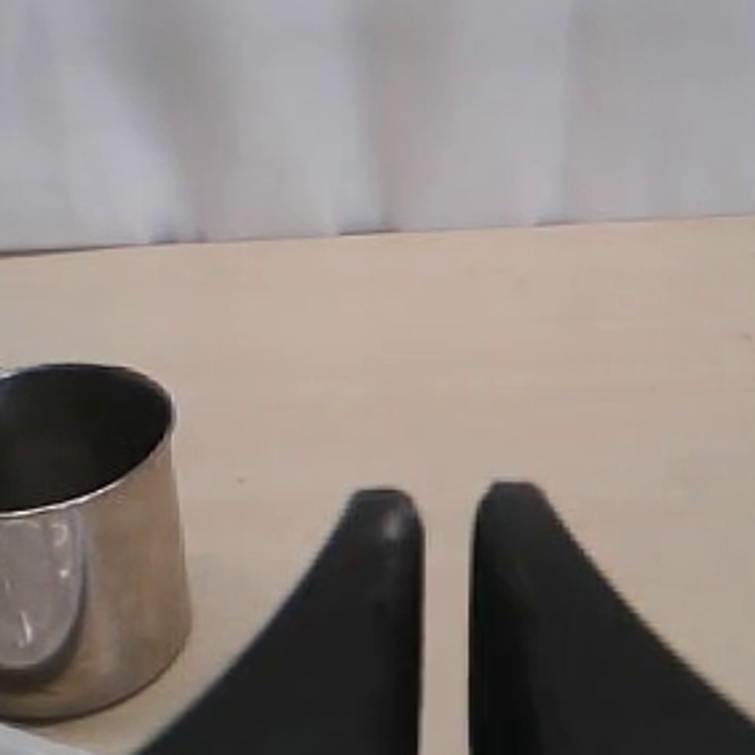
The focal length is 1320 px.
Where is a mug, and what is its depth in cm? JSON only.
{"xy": [33, 469], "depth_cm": 44.1}
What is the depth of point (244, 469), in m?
0.523
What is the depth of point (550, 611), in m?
0.091
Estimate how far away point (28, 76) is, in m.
0.678
